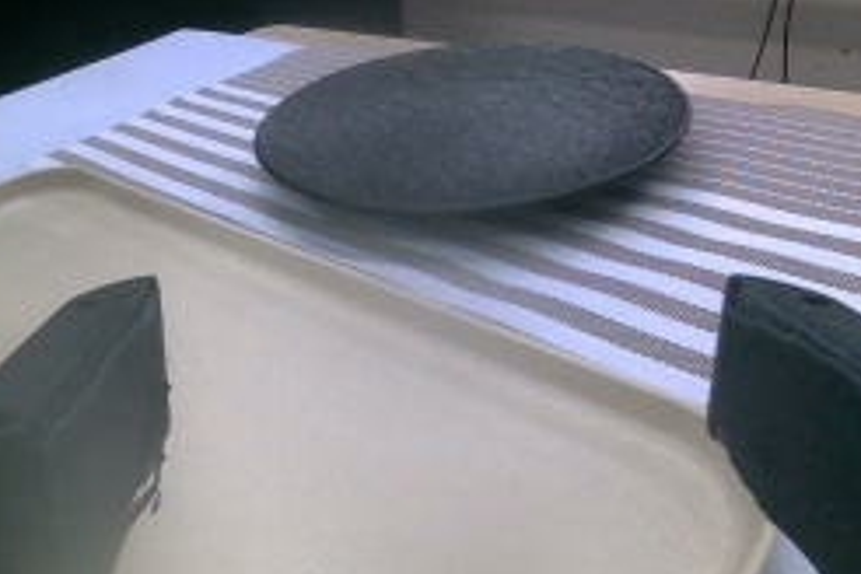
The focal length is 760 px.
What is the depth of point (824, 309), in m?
0.086
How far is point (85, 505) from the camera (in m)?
0.072
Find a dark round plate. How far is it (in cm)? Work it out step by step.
Pixel: (467, 127)
Edge pixels: (260, 129), (687, 129)
Size in pixels = 687 - 260 = 427 px
Physical size ~ 20.1 cm
Depth = focal length * physical size / size in pixels = 760 * 20.1 / 427 = 35.8 cm
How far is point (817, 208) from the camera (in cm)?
30.2
